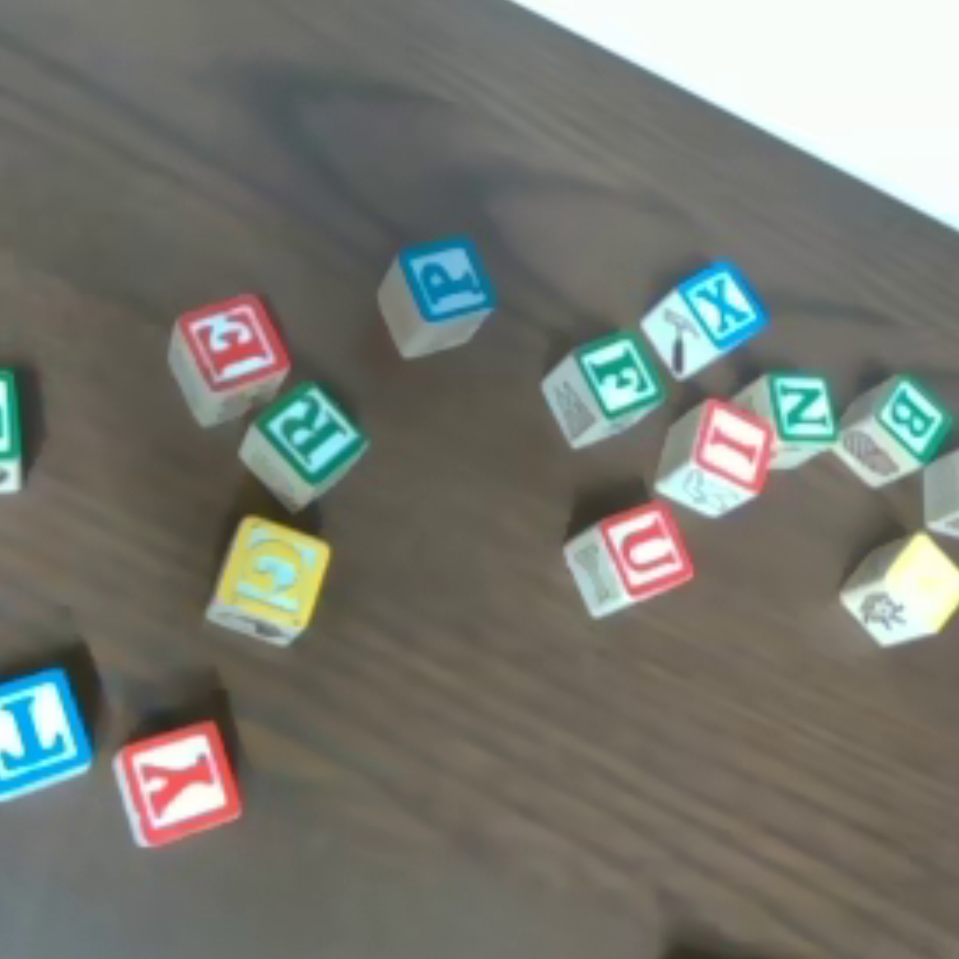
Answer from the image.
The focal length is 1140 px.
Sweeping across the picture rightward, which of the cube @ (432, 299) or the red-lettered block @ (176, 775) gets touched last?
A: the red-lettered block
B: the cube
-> B
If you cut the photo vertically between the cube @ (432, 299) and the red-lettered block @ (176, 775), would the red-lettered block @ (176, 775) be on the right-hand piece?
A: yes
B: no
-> B
